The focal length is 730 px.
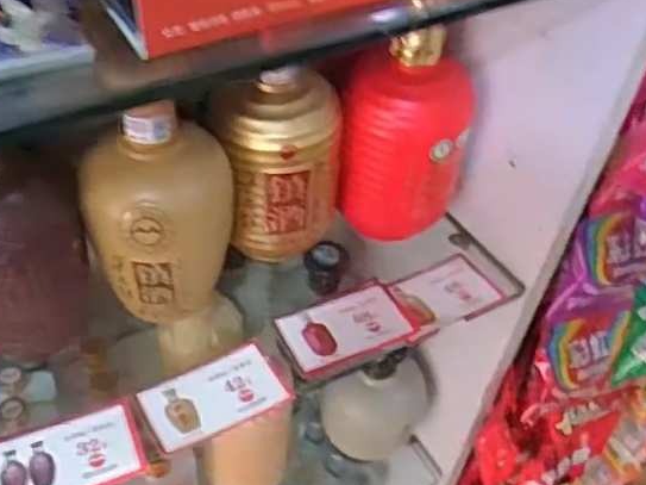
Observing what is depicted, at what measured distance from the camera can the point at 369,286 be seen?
0.535 metres

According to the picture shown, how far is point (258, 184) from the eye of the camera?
0.472m

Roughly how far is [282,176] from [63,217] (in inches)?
5.41

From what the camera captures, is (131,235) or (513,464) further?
(513,464)

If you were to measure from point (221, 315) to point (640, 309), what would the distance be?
1.128 feet

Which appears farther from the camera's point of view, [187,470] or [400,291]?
[187,470]

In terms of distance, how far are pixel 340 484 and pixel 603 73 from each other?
606mm

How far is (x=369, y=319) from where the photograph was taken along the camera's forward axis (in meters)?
0.507

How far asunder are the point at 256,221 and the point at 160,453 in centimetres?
16.2

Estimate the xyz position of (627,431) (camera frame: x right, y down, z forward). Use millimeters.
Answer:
(364, 228, 929)

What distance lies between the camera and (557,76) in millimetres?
459

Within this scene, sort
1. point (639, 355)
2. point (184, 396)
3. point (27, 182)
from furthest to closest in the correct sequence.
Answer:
point (639, 355) → point (184, 396) → point (27, 182)

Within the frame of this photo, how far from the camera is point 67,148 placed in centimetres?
41.8

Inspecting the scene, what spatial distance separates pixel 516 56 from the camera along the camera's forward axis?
47.9 centimetres

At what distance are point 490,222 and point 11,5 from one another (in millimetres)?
395

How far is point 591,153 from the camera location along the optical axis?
0.456 meters

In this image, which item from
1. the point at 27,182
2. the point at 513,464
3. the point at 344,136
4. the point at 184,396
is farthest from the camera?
the point at 513,464

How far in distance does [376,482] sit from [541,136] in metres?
0.525

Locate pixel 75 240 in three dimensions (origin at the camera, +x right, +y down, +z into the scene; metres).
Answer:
(-0.146, -0.001, 0.420)

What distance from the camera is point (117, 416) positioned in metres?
0.438

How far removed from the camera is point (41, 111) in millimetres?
256

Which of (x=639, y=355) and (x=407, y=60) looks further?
(x=639, y=355)

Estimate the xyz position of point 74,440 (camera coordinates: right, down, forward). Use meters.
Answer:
(-0.148, 0.118, 0.426)
